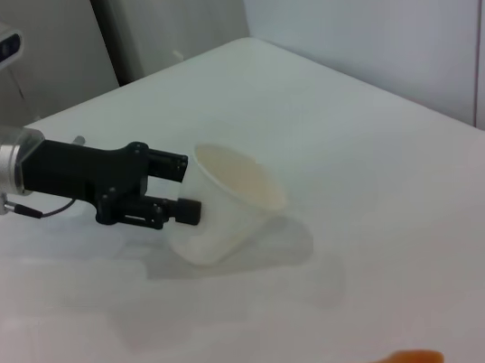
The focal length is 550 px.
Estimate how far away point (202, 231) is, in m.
0.45
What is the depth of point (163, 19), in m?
1.27
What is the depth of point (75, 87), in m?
1.69
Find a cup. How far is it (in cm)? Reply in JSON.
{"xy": [227, 200], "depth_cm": 42.9}
